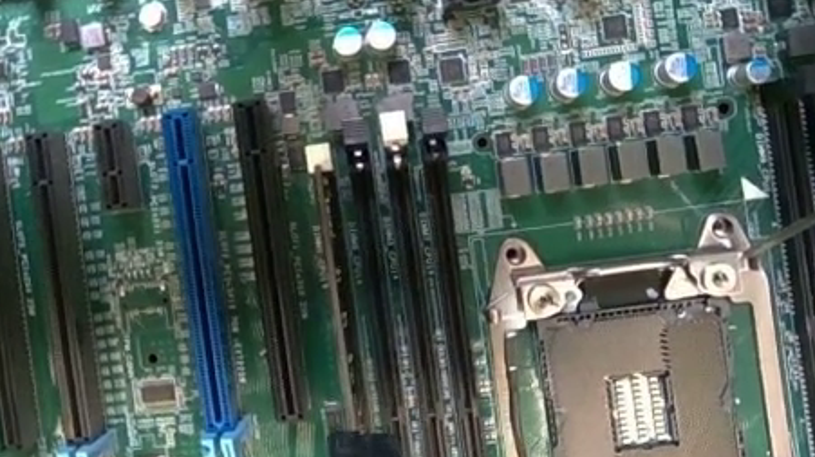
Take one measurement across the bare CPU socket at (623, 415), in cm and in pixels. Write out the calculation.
Physical size ≈ 4.8 cm
Edge pixels: (553, 423), (731, 404)
Size in pixels = √((731 - 553)² + (423 - 404)²) = 179 px
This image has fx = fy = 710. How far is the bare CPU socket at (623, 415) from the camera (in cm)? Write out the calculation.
Distance = focal length · physical size / size in pixels = 710 · 4.8 / 179 = 19.0 cm
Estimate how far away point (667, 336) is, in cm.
19.5
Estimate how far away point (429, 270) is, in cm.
20.1
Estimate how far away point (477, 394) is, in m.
0.200
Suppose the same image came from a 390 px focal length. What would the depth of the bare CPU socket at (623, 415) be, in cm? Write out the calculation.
Distance = focal length · physical size / size in pixels = 390 · 4.8 / 179 = 10.5 cm
